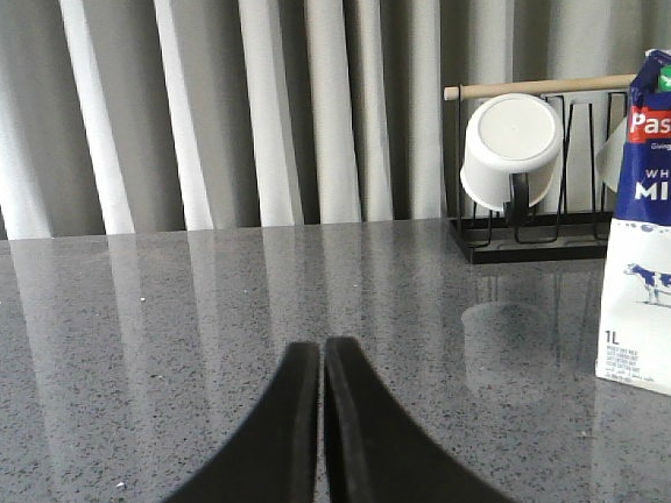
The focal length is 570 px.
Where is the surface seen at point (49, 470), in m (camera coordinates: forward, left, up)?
(0.329, 0.161, -0.124)

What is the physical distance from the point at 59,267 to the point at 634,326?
2.001ft

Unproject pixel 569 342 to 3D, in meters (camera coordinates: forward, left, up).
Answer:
(0.426, -0.172, -0.067)

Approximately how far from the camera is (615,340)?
364 mm

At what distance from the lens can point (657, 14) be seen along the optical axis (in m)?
0.704

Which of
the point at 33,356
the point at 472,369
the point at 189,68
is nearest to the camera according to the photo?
the point at 472,369

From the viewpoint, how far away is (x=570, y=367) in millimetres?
394

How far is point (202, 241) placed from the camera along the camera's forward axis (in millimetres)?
755

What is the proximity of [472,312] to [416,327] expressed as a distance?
56mm

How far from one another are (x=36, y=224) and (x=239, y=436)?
2.810 ft

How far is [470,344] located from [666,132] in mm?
198

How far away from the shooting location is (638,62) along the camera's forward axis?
28.71 inches

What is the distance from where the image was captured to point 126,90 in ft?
2.524

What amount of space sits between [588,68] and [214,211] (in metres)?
0.520

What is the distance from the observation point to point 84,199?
2.797ft

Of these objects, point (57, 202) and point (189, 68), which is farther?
point (57, 202)

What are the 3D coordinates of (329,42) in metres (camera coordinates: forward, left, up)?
(0.728, 0.008, 0.269)

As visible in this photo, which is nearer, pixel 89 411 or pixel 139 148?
pixel 89 411

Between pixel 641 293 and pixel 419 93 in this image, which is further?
pixel 419 93

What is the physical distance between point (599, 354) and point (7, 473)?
0.363 meters

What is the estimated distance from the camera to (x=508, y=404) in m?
0.358

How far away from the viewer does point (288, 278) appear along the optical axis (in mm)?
596

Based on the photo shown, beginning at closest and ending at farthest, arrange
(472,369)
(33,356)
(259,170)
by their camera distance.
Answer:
(472,369)
(33,356)
(259,170)
